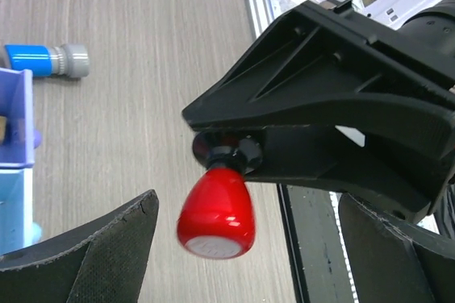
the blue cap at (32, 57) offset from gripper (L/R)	20 centimeters to the left
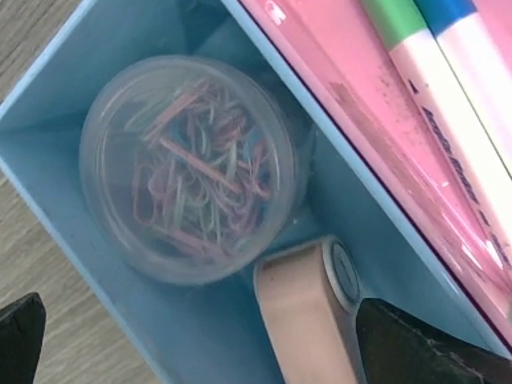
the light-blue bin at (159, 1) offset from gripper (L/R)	1 centimeter to the left
